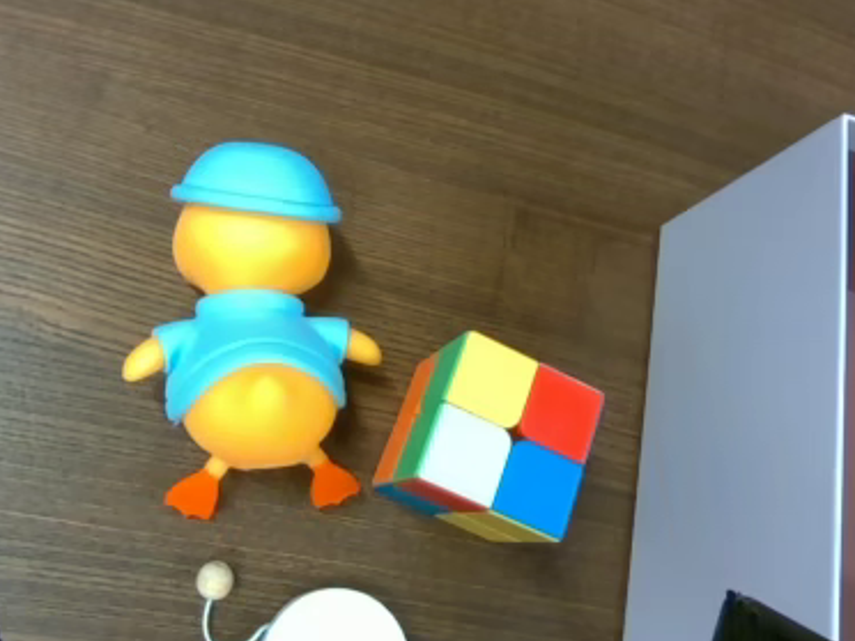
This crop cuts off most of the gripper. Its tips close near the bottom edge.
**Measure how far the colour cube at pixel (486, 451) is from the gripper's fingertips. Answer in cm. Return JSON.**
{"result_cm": 13.2}

